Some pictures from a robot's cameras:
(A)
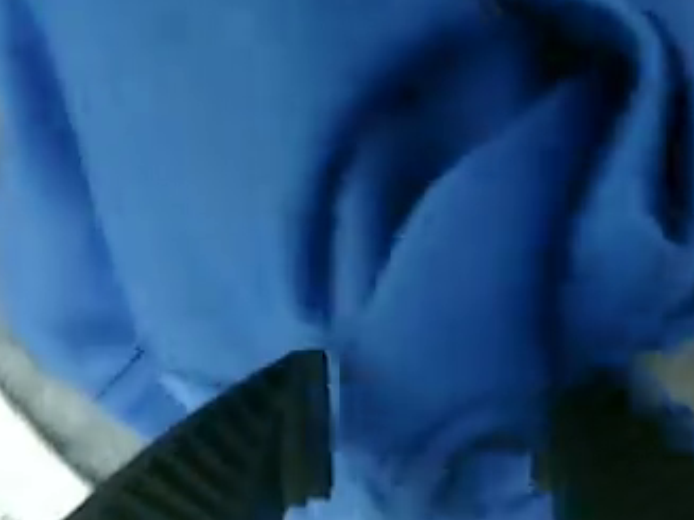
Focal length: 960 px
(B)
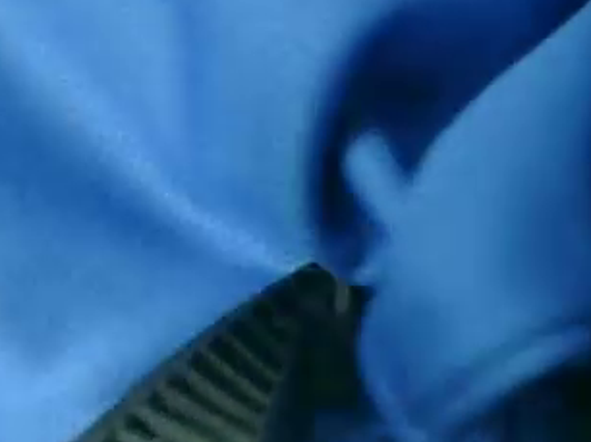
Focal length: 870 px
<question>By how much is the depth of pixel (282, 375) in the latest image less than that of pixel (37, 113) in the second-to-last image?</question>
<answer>8.9 cm</answer>
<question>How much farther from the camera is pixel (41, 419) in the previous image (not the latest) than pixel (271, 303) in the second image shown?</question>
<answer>11.8 cm</answer>
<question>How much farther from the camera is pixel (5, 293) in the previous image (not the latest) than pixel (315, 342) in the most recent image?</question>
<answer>10.1 cm</answer>
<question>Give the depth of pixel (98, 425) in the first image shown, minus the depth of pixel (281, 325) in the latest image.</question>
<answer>12.1 cm</answer>
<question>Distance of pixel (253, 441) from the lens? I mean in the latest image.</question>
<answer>about 9.8 cm</answer>
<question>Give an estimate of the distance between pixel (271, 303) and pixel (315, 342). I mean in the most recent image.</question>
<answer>about 0.8 cm</answer>
